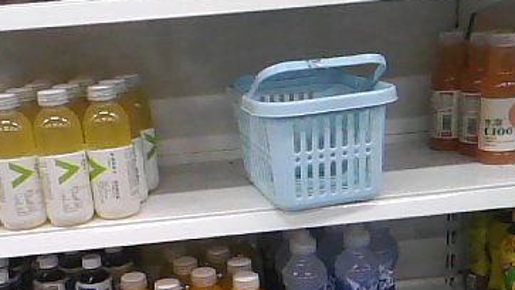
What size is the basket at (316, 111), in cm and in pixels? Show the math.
Physical span ≈ 19.4 cm
Endpoints: (309, 60), (331, 203)
Span in the image = √((331 - 309)² + (203 - 60)²) = 145 px
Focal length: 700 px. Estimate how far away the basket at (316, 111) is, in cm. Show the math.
Distance = focal length · physical span / span in the image = 700 · 19.4 / 145 = 93.7 cm
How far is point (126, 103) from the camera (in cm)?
103.4
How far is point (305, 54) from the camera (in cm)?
126.3
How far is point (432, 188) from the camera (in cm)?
101.6
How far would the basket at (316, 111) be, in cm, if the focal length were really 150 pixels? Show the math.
Distance = focal length · physical span / span in the image = 150 · 19.4 / 145 = 20.1 cm
